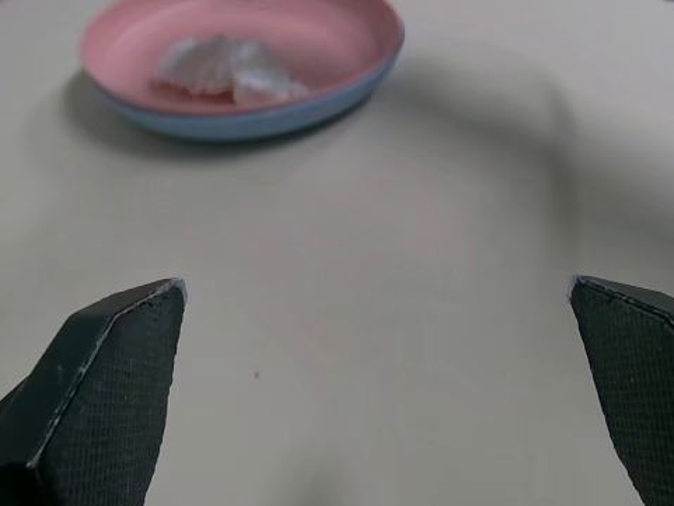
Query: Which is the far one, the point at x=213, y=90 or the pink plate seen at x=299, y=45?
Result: The pink plate seen at x=299, y=45
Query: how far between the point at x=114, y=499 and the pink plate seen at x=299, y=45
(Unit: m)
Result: 0.344 m
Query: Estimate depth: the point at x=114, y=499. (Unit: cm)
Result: 6.9 cm
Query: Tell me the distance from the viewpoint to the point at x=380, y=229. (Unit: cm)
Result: 24.4 cm
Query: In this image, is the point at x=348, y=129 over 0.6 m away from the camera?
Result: No
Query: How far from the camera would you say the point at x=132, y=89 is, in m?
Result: 0.322 m
